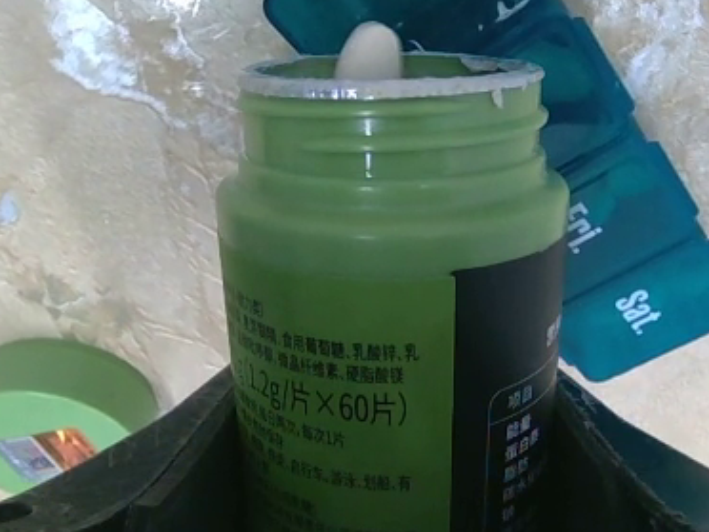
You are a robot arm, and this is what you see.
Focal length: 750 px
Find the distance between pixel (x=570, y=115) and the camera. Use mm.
Approx. 126mm.

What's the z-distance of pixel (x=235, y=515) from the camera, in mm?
Approx. 113mm.

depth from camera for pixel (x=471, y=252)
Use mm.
Approx. 86mm.

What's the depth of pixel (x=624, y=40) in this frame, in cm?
Approx. 14.1cm.

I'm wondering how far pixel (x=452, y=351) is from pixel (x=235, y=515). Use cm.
Approx. 4.6cm.

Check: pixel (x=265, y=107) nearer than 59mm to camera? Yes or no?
No.

